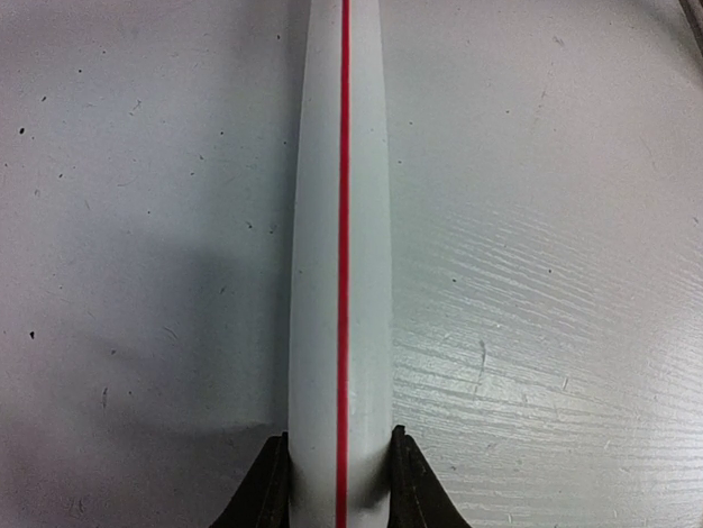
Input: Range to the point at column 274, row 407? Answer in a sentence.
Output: From the lens, the point at column 274, row 407 is about 4.0 in away.
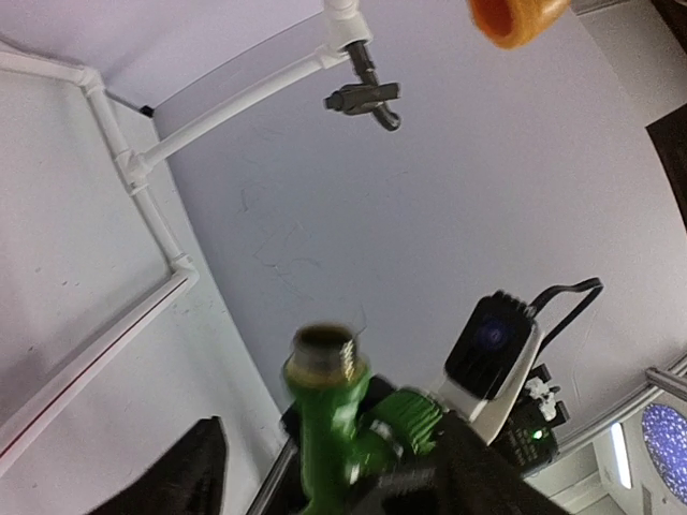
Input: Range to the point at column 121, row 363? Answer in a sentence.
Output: From the lens, the point at column 121, row 363 is about 13.8 in away.
